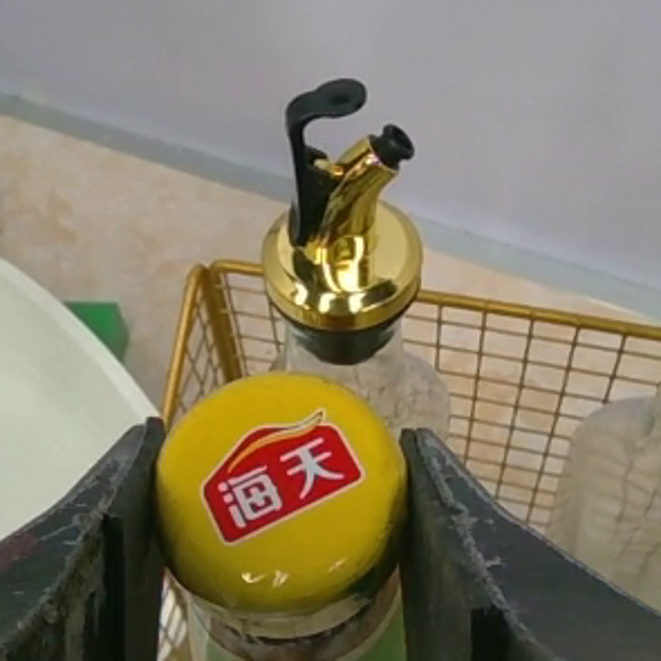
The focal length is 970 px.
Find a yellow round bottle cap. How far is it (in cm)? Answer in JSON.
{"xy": [276, 467], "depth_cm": 12.2}
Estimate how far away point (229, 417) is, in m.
0.13
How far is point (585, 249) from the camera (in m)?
0.59
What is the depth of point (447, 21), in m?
0.51
